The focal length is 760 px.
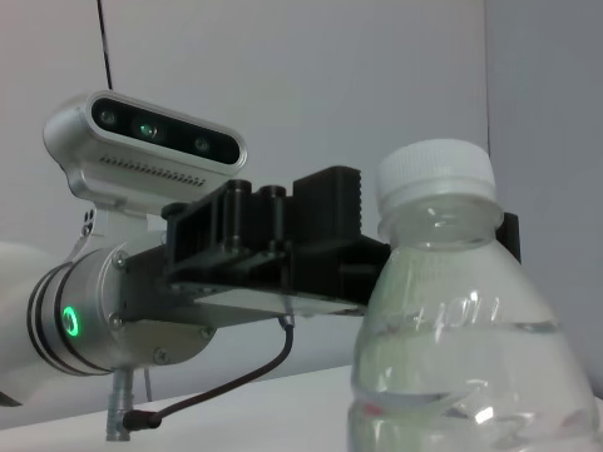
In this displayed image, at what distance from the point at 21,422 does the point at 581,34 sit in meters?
0.647

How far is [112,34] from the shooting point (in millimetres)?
723

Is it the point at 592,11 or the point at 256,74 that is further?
the point at 256,74

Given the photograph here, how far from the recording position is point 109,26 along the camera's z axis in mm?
721

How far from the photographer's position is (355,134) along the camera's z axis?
814mm

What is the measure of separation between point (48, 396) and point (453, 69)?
1.798ft

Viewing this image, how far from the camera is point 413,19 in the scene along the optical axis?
2.672ft

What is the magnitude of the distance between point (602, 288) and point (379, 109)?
0.289m

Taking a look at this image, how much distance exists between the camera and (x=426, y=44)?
32.44 inches

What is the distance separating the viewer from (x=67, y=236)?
741 mm

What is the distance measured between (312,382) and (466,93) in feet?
1.180

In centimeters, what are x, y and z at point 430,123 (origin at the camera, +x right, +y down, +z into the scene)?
(14.2, -11.3, 83.9)

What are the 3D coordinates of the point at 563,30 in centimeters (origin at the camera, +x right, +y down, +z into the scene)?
(24.2, -18.1, 71.0)

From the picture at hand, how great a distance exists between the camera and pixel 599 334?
0.716 metres

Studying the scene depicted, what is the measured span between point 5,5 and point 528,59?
0.503m

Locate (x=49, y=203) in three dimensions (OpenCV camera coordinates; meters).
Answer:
(-0.242, -0.022, 0.731)

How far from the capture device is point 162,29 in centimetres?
73.6

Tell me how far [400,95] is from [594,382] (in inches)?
13.81

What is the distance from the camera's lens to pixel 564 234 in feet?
2.459

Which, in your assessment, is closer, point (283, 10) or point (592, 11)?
point (592, 11)

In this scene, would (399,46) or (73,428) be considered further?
(399,46)
